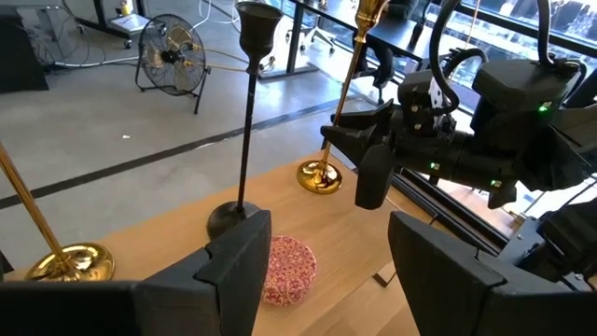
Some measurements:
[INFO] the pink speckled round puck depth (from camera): 279 millimeters
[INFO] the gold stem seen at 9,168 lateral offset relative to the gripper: 193 millimeters left
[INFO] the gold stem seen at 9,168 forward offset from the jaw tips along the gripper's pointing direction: 80 millimeters
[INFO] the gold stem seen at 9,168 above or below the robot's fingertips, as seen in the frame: above
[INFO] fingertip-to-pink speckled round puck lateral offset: 18 millimeters left
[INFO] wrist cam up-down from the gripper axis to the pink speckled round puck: 120 millimeters down
